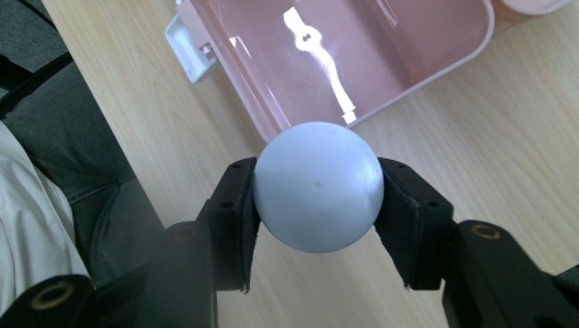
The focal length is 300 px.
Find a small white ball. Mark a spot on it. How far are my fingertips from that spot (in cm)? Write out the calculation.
Where the fingertips would meet: at (312, 186), depth ≈ 11.2 cm
Small white ball: at (318, 178), depth ≈ 8.8 cm
Forward = object depth - fingertip depth = 8.8 - 11.2 = -2.4 cm
Right of the fingertips ≈ 0.0 cm
Down from the fingertips ≈ -0.4 cm
Total distance = sqrt(forward^2 + right^2 + down^2) = sqrt((-2.4)^2 + 0.0^2 + (-0.4)^2) = 2.4 cm
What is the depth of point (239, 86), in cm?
18.9
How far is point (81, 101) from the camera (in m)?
0.405
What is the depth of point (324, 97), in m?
0.308
